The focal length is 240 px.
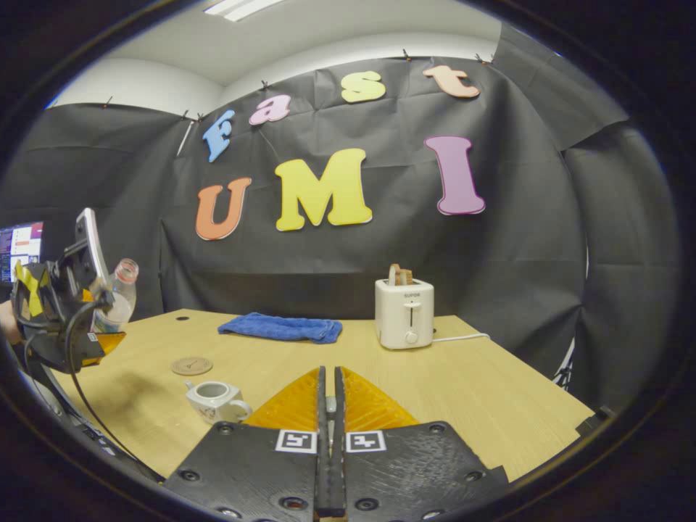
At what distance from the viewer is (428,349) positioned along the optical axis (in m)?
0.473

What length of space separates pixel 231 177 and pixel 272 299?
664mm

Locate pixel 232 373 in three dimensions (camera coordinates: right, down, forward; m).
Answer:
(-0.219, 0.244, 0.355)

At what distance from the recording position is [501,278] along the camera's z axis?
0.592 m

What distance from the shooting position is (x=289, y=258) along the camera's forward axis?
2.588 ft

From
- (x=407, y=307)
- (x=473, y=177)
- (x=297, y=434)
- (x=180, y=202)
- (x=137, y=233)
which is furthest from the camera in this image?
(x=180, y=202)

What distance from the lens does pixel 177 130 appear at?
99.8 centimetres

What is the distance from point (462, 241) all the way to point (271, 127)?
973 millimetres

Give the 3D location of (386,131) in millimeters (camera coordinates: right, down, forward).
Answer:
(146, -533, 713)

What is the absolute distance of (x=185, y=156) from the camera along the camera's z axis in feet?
3.319

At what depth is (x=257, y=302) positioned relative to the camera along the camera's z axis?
31.93 inches

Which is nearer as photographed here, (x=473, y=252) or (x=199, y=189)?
(x=473, y=252)

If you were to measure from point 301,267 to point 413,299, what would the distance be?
16.71 inches

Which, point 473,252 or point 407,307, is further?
point 473,252

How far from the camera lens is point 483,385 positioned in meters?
0.275

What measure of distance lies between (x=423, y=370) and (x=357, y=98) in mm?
1087

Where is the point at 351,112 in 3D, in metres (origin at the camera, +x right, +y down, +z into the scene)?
(0.028, -0.688, 0.758)

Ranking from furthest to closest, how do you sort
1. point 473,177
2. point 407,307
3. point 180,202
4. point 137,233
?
point 180,202 → point 137,233 → point 473,177 → point 407,307

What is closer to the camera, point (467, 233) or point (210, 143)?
point (467, 233)

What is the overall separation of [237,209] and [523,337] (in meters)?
1.207

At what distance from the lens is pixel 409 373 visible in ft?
1.200

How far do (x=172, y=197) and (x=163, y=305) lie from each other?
0.680m

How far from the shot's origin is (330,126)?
785 mm
